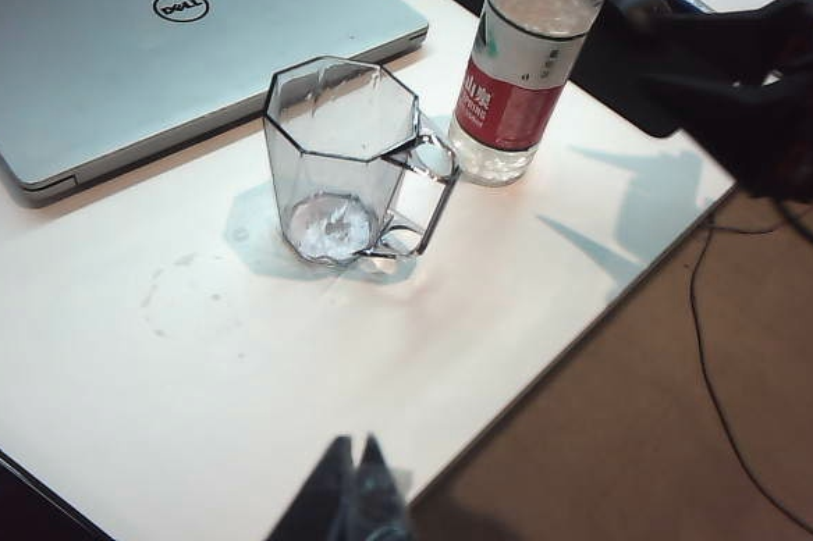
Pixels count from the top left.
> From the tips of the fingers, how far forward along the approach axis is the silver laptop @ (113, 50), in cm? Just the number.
37.0
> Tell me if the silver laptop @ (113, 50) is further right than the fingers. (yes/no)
no
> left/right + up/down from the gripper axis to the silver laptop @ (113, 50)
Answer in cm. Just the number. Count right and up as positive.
-20.4, -3.7
